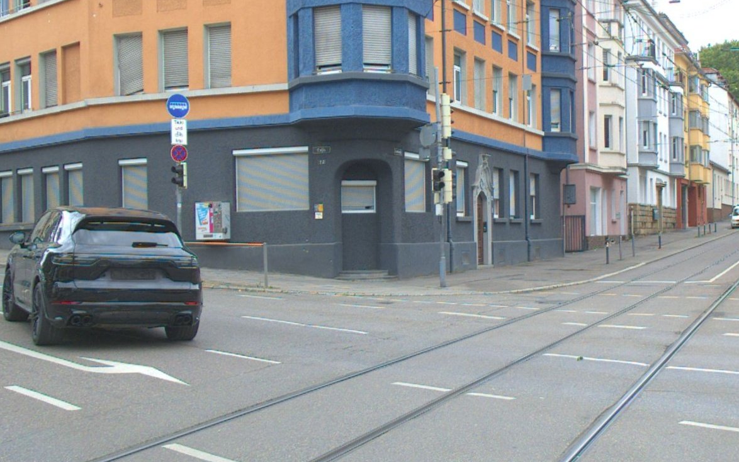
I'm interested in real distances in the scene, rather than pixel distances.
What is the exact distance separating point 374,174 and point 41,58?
503 inches

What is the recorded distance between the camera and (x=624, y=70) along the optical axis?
59.0 meters

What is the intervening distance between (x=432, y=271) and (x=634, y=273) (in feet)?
20.9

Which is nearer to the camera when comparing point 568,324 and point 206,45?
point 568,324

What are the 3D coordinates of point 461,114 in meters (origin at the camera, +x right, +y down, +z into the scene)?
(3.06, -3.73, 33.92)

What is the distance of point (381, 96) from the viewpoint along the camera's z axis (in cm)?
2738

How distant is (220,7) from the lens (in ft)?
98.0

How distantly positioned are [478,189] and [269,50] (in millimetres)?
9701

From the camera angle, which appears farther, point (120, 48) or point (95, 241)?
point (120, 48)

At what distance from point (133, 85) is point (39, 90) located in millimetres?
4755

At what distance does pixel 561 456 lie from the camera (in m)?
7.02

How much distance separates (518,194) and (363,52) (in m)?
14.4

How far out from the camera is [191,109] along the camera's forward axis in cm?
2611

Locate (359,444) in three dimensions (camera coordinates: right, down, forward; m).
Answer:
(-0.08, 1.51, 7.57)

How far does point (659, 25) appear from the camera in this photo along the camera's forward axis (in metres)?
68.9

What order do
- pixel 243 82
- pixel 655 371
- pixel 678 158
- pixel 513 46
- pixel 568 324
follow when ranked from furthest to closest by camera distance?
1. pixel 678 158
2. pixel 513 46
3. pixel 243 82
4. pixel 568 324
5. pixel 655 371

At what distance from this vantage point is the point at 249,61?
29494 millimetres

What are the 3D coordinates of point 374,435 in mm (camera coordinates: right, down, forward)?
(43, 1518, 7945)

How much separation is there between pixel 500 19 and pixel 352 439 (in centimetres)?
3215

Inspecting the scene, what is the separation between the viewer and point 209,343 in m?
13.4

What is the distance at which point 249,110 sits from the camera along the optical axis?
29517 mm

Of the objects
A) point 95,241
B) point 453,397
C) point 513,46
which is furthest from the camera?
point 513,46

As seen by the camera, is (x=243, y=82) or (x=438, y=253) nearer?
(x=243, y=82)
